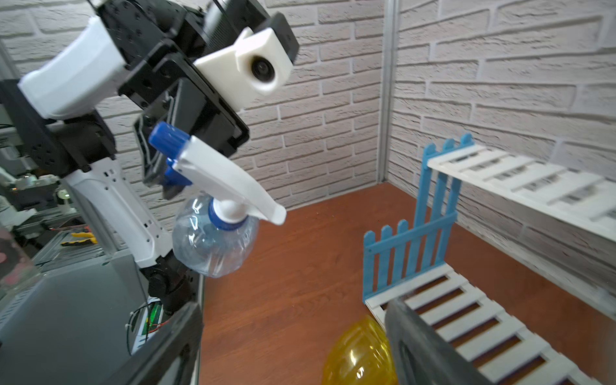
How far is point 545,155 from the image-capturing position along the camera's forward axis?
472 mm

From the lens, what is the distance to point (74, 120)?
0.315 m

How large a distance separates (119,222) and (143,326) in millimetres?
235

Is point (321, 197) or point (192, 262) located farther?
point (321, 197)

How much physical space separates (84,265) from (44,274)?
110mm

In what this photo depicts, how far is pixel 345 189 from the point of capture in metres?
0.959

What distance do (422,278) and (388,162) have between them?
0.517 meters

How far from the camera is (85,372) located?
1.301 ft

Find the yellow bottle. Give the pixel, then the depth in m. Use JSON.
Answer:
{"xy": [359, 356], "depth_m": 0.324}

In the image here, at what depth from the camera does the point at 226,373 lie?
38.3 cm

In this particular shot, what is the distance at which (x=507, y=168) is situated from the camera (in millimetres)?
309

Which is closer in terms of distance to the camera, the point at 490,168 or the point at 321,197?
the point at 490,168

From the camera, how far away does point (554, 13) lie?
1.365ft

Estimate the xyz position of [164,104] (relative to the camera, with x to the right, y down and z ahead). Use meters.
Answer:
(-0.113, -0.065, 0.165)

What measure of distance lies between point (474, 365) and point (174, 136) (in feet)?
1.629

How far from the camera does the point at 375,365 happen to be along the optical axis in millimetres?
319

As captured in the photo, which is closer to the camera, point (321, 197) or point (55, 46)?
point (55, 46)

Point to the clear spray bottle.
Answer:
(213, 241)

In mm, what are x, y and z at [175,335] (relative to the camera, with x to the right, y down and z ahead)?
(-46, 46, 74)
